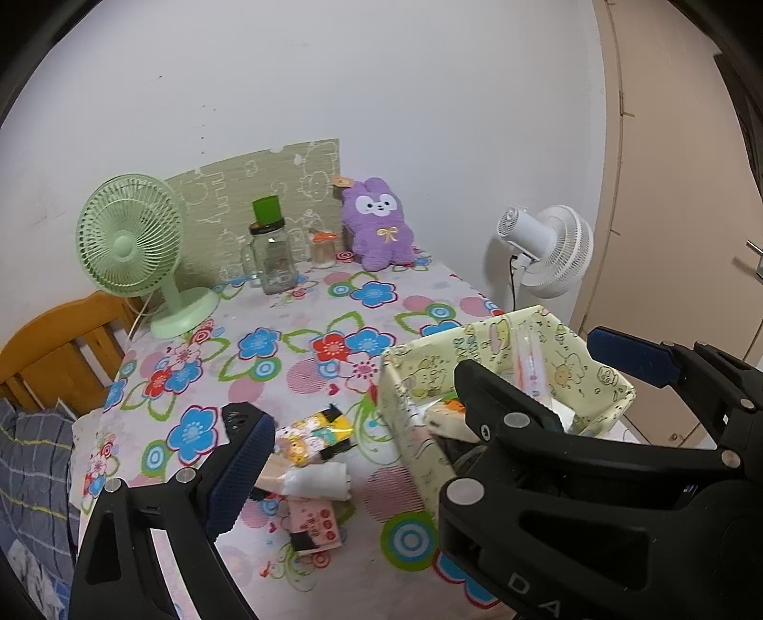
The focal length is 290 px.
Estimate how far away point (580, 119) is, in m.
0.68
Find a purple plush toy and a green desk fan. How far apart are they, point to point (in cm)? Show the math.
Purple plush toy: at (372, 211), depth ≈ 57.6 cm
Green desk fan: at (147, 222), depth ≈ 31.3 cm
Offset across the image ≈ 34.6 cm
Depth offset = 57.6 - 31.3 = 26.3 cm
Total distance = √(offset across the image² + depth offset²) = √(34.6² + 26.3²) = 43.5 cm
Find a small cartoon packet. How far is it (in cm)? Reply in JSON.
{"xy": [322, 436], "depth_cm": 26.5}
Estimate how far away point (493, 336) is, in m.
0.29
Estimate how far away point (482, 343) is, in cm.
28.6
